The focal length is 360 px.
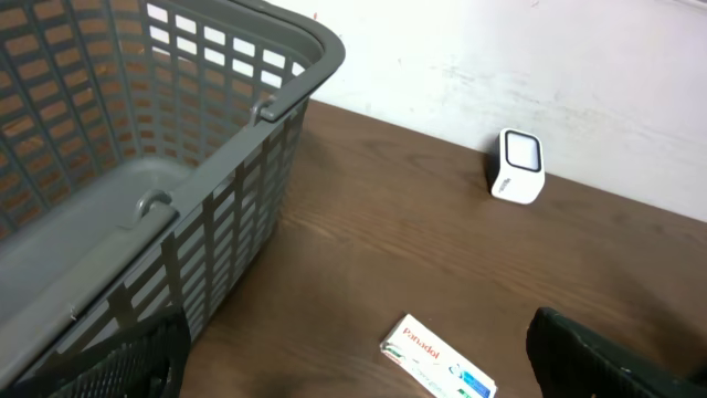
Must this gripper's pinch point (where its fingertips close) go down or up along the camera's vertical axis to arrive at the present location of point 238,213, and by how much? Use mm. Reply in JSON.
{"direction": "up", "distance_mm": 22}

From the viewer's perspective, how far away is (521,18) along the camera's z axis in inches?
23.29

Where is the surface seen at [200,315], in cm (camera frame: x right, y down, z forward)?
(-14.2, 10.7, 32.7)

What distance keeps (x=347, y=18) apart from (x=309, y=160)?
10.70 inches

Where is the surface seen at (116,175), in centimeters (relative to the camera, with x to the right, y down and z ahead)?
(-31.9, -3.2, 47.3)

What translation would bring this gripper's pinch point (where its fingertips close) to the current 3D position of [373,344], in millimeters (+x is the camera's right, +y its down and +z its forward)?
(22, 138, 329)

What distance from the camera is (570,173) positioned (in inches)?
29.82

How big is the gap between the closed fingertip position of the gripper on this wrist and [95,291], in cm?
10.2

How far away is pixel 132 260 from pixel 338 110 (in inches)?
25.65

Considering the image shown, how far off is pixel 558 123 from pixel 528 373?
478 millimetres

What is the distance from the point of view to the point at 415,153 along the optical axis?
27.87 inches

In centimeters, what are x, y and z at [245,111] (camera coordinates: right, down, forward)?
(-12.6, -10.0, 41.0)

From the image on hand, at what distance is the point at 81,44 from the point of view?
14.73 inches

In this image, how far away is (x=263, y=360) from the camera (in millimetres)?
384

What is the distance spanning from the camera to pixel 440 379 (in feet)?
1.281

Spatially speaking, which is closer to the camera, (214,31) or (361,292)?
(214,31)

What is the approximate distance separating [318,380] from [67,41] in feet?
1.435

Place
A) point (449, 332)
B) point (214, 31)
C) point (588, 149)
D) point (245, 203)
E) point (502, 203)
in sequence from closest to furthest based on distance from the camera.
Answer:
point (245, 203) → point (214, 31) → point (449, 332) → point (502, 203) → point (588, 149)

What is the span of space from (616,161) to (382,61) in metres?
0.514

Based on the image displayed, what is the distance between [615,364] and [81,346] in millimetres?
205

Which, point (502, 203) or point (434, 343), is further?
point (502, 203)

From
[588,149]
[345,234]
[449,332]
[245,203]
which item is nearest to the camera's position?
[245,203]

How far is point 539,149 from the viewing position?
0.664 meters

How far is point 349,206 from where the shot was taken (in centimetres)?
57.0

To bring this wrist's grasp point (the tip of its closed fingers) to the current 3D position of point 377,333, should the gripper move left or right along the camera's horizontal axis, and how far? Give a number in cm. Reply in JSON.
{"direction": "right", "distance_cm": 2.6}

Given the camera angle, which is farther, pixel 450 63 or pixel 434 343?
pixel 450 63

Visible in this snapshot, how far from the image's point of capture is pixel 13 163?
350mm
